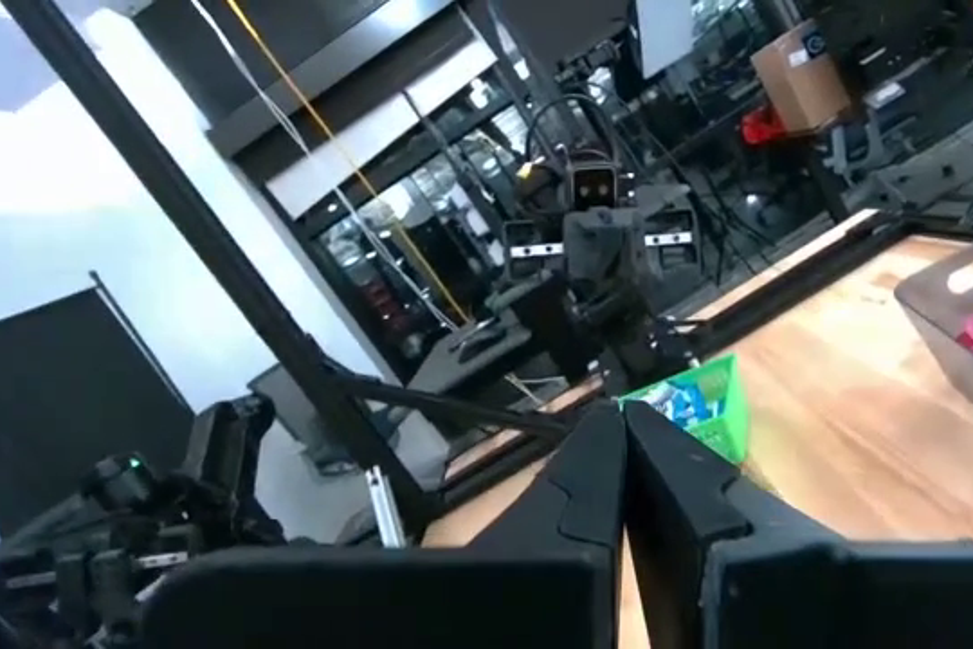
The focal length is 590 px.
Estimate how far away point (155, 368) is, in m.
2.273
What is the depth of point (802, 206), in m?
3.709
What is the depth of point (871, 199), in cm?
335.7
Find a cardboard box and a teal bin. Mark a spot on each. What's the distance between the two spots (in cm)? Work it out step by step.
Cardboard box: pixel (795, 65), depth ≈ 221.5 cm
Teal bin: pixel (723, 431), depth ≈ 49.3 cm
Gap in the image plane ≈ 129.7 cm
Depth gap = 221.5 - 49.3 = 172.2 cm
Total distance = √(gap in the image plane² + depth gap²) = √(129.7² + 172.2²) = 215.6 cm
